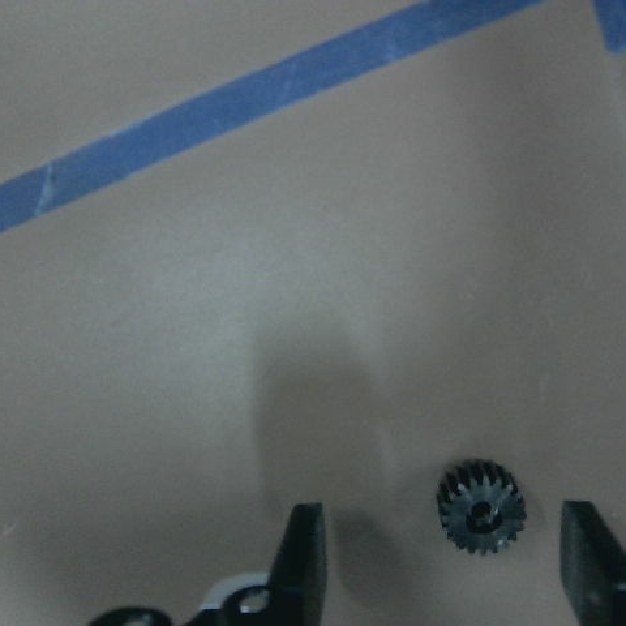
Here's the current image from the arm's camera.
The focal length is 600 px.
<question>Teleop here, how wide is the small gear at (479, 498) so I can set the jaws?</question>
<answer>around 2.2 centimetres</answer>
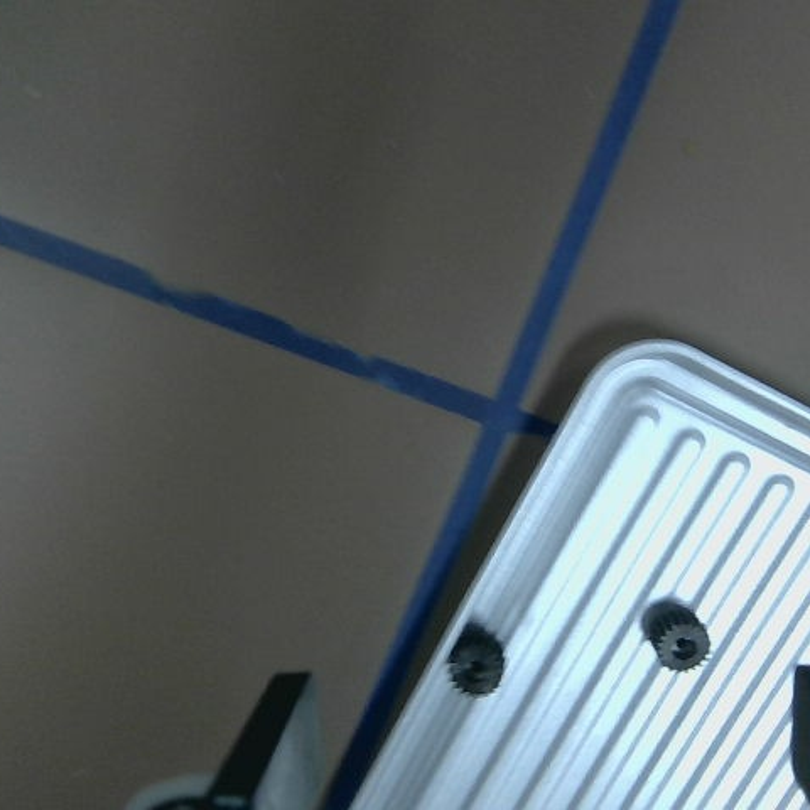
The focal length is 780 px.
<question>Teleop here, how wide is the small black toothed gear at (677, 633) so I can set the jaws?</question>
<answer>around 2.0 centimetres</answer>
